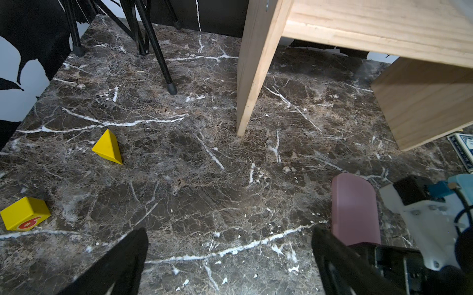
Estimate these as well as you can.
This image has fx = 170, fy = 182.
**What's the approach distance from the fingertips to the yellow wedge (millimeters)? Reply in plain English.**
Close to 171 mm.

**How far do the fingertips need to slide left or right to match up with the yellow wedge (millimeters)? Reply in plain English.**
From here, 199 mm to the left.

